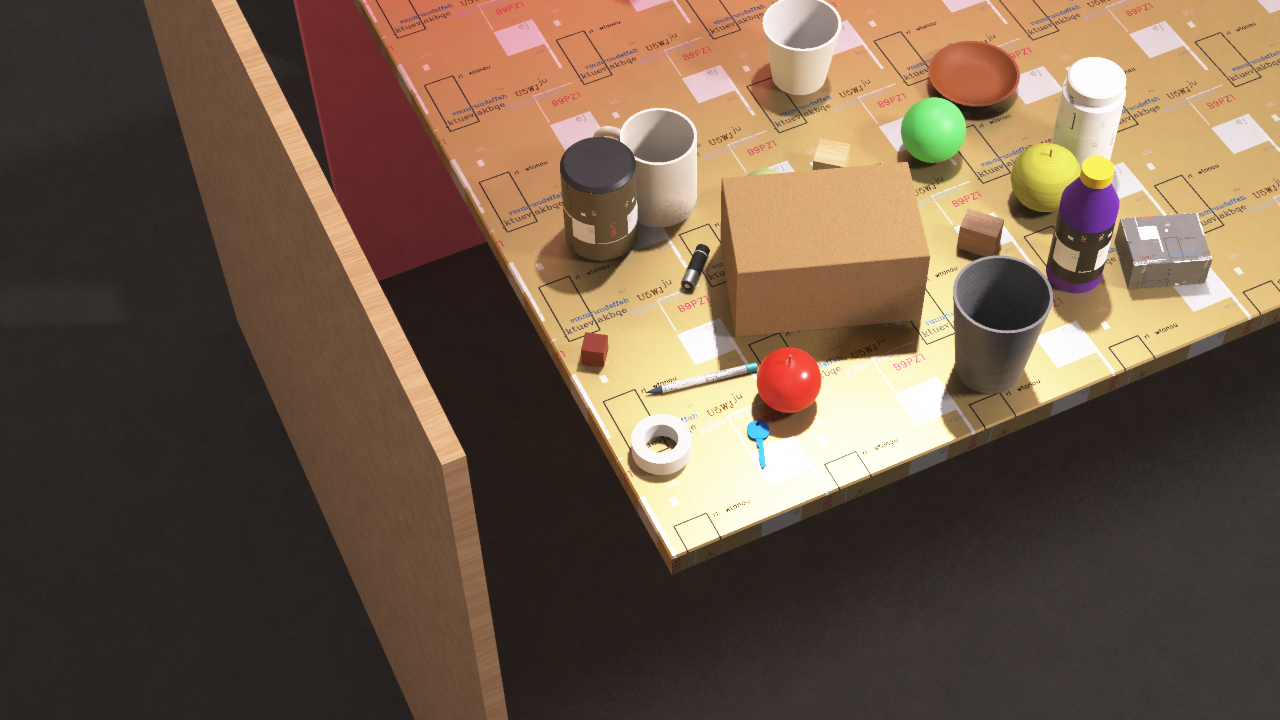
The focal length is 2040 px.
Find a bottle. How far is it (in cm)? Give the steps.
Pixel: (1084, 228)
Opposite edges: (1057, 218), (1113, 230)
Apparent span = √((1113 - 1057)² + (230 - 218)²) = 57 px
True span ≈ 5.3 cm
Distance from the camera = focal length · true span / apparent span = 2040 · 5.3 / 57 = 189.7 cm
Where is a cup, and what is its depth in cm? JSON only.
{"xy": [800, 43], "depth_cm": 219.9}
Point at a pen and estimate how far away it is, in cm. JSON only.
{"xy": [705, 378], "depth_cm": 195.1}
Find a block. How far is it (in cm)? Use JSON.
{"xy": [980, 233], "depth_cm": 201.9}
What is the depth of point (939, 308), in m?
2.00
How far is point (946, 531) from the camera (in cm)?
284.7
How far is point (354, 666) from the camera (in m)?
2.74
